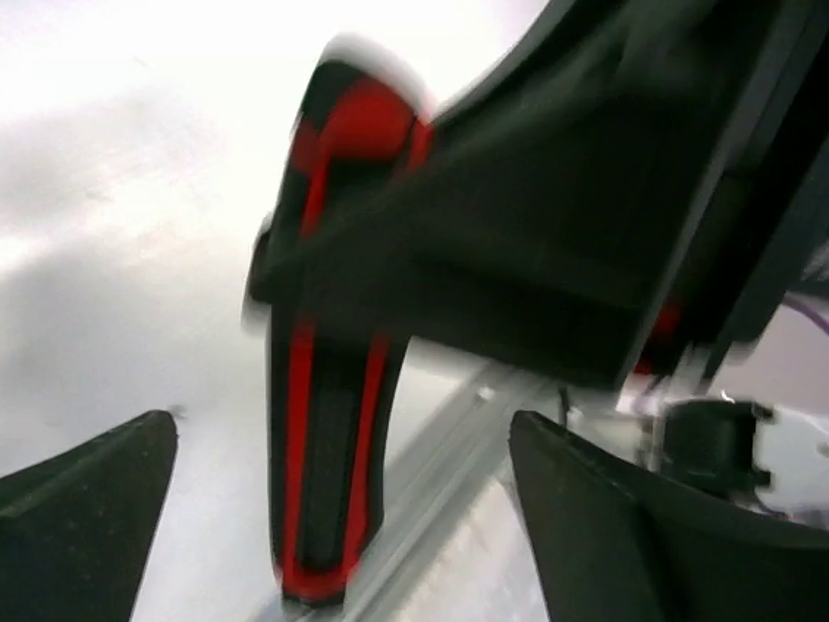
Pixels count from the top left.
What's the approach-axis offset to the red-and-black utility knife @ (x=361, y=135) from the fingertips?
32 millimetres from the fingertips.

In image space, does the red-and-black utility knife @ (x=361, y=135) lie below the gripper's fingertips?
No.

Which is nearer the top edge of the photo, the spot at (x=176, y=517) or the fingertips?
The fingertips are closer to the top edge than the spot at (x=176, y=517).

